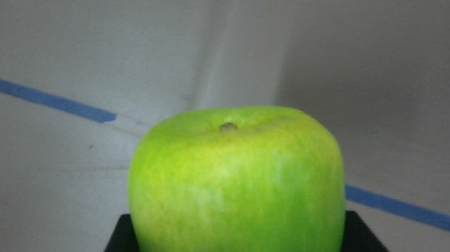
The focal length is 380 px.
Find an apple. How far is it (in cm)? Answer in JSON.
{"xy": [236, 196], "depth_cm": 11.9}
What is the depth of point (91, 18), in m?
0.256
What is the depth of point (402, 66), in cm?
22.1
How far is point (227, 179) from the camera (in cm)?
12.0
